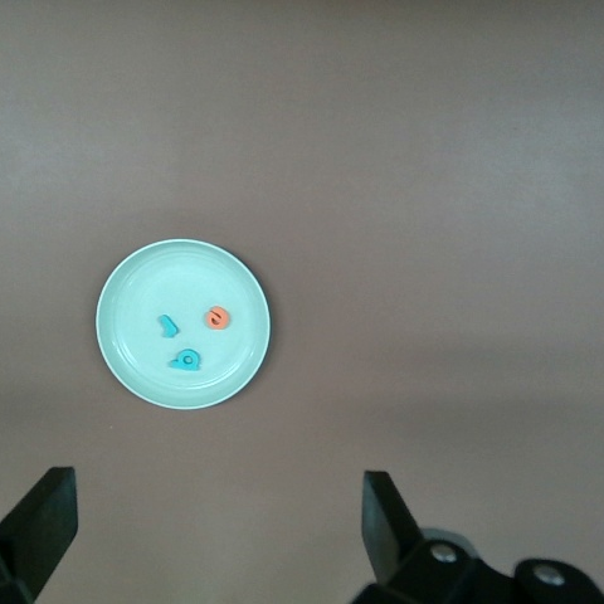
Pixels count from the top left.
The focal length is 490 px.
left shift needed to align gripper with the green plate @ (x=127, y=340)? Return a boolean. true
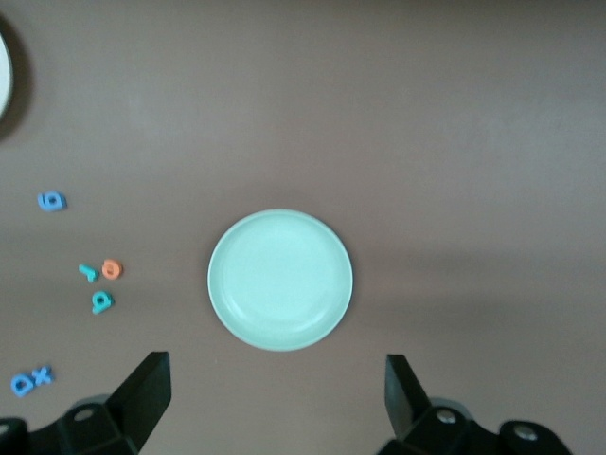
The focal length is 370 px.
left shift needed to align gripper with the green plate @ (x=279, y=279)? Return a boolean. true
